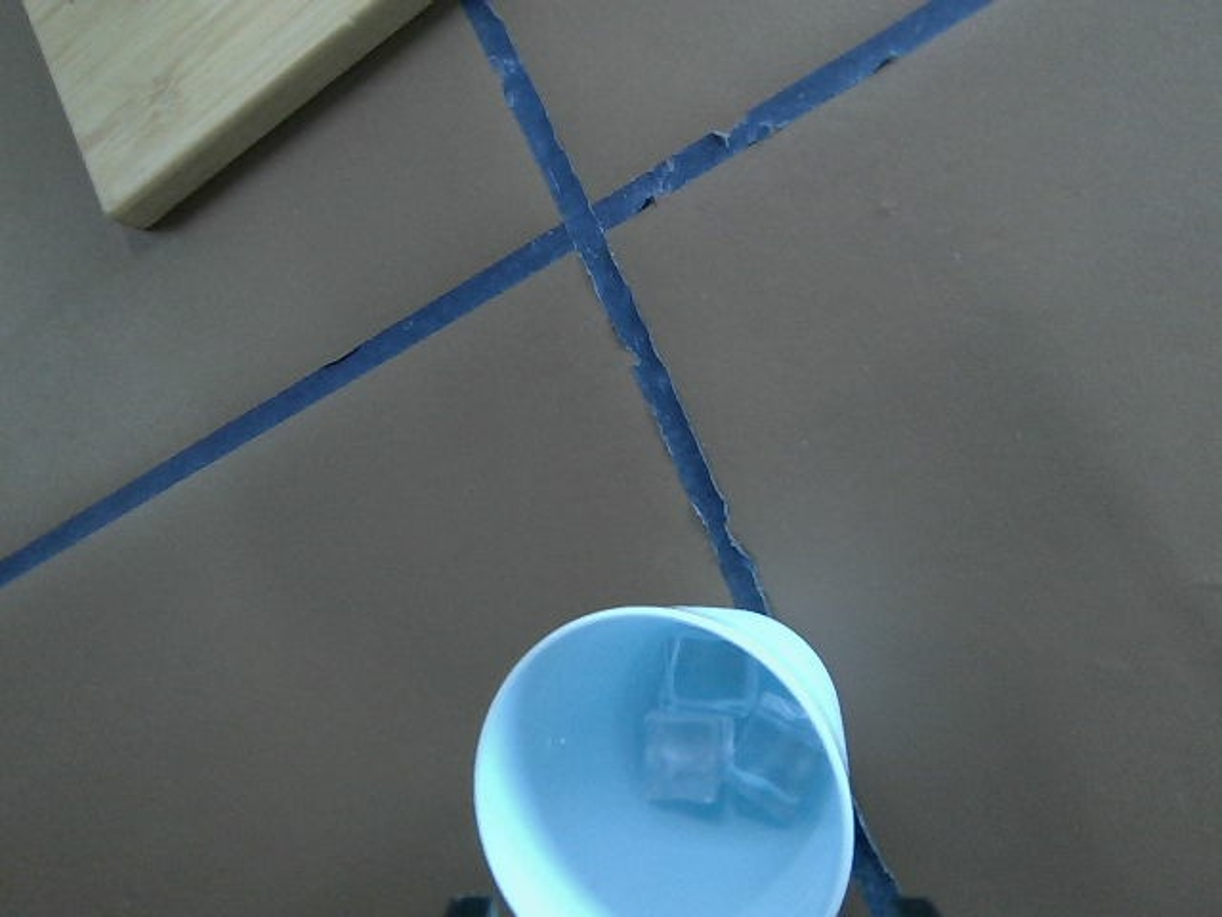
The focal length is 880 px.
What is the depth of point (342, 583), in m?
0.296
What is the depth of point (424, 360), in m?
0.290
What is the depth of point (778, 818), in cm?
22.9
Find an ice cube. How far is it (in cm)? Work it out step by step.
Pixel: (690, 746)
Opposite edges: (686, 800), (690, 711)
Span in pixels = √((690 − 686)² + (800 − 711)²) = 89 px
Actual span ≈ 2.3 cm
Distance from the camera = focal length × actual span ÷ span in pixels = 880 × 2.3 ÷ 89 = 22.7 cm
